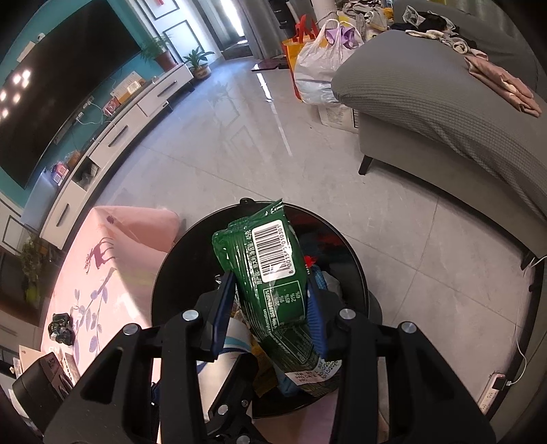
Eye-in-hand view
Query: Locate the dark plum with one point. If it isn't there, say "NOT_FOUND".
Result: NOT_FOUND
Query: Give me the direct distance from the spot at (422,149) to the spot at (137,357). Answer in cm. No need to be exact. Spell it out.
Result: sixty-one centimetres
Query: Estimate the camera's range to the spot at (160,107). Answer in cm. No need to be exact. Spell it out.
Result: one hundred fifty centimetres
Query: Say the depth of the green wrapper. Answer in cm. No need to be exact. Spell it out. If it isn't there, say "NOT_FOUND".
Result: eleven centimetres
